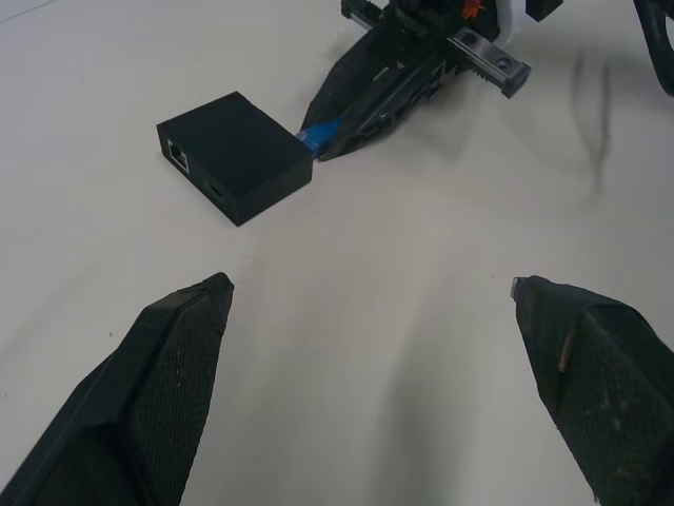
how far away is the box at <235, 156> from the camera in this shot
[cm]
Its depth is about 17.5cm.
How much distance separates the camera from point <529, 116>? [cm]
Its depth is about 24.3cm.
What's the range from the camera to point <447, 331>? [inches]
The camera is 6.3in from point <447, 331>.
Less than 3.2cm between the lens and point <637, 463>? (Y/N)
N
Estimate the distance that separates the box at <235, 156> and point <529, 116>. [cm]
Around 17.5cm.
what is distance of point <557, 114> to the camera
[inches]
Roughly 9.8in from the viewpoint.
